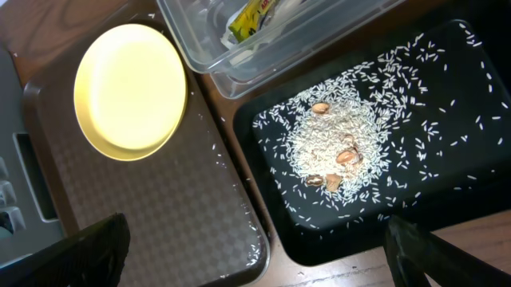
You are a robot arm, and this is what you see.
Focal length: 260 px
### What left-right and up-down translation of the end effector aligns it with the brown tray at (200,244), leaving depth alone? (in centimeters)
Left by 7.2 centimeters; down by 19.4 centimeters

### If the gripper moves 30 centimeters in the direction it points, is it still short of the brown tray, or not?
Nope

